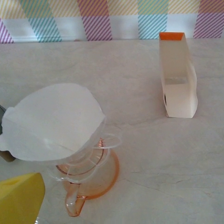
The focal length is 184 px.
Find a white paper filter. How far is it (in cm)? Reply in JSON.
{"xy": [52, 121], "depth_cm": 22.4}
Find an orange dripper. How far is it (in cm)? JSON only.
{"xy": [89, 174], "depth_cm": 24.6}
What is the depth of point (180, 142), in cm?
36.7
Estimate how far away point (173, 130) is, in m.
0.38
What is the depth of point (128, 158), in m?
0.35
